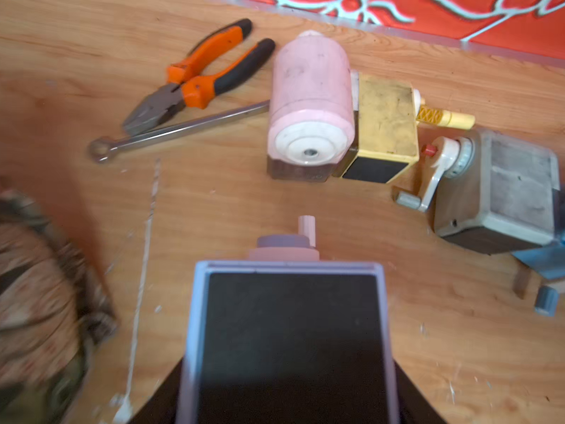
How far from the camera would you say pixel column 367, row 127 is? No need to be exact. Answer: 0.18 m
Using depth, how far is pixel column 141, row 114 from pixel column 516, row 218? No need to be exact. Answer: 0.30 m
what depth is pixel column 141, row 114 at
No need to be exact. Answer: 0.21 m
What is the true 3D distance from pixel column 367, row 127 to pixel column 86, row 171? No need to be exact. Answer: 0.24 m
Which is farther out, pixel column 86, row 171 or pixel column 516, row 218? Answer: pixel column 86, row 171
